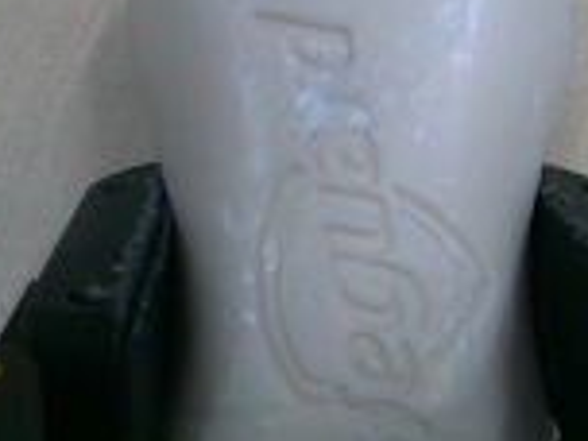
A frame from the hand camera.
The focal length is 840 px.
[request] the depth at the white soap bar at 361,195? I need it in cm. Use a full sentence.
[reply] Measured from the camera, the white soap bar at 361,195 is 8 cm away.
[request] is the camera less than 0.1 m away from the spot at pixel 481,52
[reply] yes
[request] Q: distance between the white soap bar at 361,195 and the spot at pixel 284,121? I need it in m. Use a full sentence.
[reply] The 3D distance between the white soap bar at 361,195 and the spot at pixel 284,121 comes to 0.01 m.
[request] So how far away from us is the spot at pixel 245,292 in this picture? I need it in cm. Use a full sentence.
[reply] Along the camera's viewing axis, the spot at pixel 245,292 is 8 cm out.
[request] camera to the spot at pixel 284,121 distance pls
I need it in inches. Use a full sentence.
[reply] Looking through the camera, the spot at pixel 284,121 is about 3 in away.
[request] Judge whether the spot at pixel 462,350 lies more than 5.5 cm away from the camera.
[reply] yes
